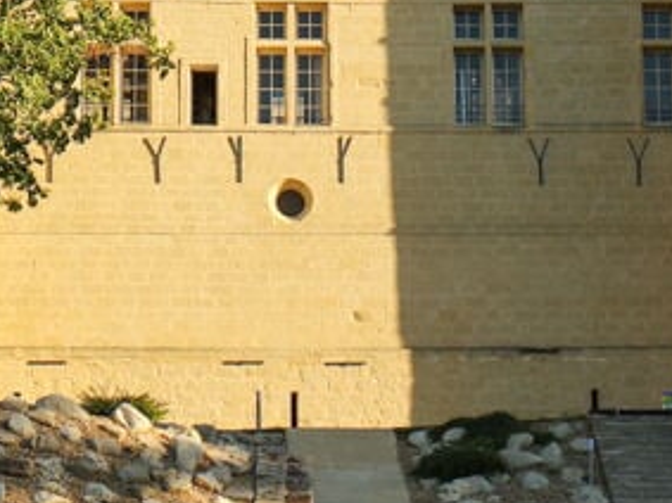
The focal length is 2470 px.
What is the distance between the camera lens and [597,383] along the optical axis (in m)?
35.4

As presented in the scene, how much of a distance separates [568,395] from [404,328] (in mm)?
2495

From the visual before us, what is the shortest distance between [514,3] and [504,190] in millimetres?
2788

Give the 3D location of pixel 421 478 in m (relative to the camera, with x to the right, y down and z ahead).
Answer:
(1.00, 2.65, 29.23)

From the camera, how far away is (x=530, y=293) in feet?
117

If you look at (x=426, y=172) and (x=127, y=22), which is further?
(x=426, y=172)

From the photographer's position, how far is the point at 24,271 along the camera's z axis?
3531 cm

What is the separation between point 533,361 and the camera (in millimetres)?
35401

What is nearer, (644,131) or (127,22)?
(127,22)

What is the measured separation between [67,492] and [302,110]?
647 inches

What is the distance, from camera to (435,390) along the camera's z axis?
35272 millimetres

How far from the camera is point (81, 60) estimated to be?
26.8m

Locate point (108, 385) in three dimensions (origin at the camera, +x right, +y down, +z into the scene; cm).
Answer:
(-322, 190, 3499)

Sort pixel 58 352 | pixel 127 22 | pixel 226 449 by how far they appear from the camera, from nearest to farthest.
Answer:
pixel 226 449
pixel 127 22
pixel 58 352

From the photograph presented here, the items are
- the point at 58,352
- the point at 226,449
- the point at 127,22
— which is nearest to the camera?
the point at 226,449

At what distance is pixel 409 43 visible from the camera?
36061mm

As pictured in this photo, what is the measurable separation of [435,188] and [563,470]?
24.9 ft

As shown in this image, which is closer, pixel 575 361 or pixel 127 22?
pixel 127 22

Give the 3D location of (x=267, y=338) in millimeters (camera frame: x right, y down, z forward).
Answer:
(-984, 1232, 35333)

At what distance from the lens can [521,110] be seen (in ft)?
119

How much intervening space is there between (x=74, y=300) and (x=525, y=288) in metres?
6.45

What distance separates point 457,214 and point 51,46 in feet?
35.3

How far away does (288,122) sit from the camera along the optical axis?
118 feet
